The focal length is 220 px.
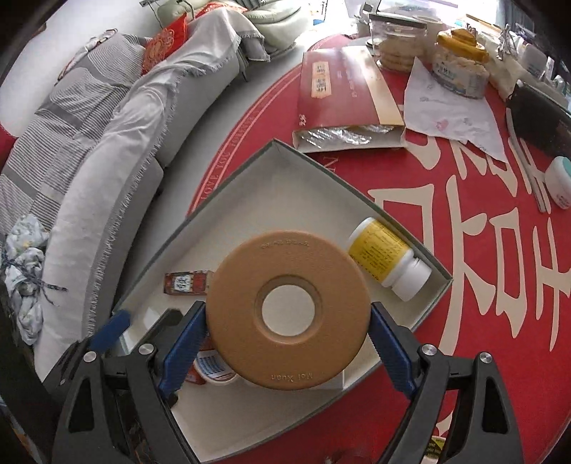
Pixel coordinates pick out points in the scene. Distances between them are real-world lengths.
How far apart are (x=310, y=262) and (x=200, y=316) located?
5.9 centimetres

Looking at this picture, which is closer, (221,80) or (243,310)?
(243,310)

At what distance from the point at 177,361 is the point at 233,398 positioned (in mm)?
133

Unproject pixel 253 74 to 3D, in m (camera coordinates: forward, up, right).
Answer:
(1.237, 1.234, -0.249)

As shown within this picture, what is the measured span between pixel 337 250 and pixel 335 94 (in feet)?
0.777

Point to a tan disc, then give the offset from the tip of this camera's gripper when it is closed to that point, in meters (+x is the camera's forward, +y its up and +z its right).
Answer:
(243, 321), offset (-0.032, 0.000, -0.022)

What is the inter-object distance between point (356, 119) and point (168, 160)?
2.938ft

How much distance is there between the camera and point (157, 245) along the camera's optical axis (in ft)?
2.867

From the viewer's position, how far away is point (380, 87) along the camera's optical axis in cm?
21.6

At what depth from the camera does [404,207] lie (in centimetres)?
18.2

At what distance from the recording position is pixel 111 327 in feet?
0.453

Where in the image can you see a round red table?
(482,286)

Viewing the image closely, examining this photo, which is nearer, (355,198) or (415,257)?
(415,257)

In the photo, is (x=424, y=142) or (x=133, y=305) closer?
(x=424, y=142)

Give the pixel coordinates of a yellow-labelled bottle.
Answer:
[385,257]

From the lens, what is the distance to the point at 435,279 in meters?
0.129

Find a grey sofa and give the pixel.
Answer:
[107, 125]

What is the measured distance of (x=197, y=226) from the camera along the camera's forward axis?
0.722ft

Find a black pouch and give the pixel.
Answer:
[542,118]

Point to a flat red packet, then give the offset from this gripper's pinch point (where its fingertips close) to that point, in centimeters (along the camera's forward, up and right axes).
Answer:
(343,86), offset (10.6, 25.0, 7.3)

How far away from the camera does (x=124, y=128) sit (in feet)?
1.884

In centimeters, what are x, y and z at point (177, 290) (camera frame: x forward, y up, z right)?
(20.8, -4.9, -11.6)

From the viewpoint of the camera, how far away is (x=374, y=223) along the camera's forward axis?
0.149 meters
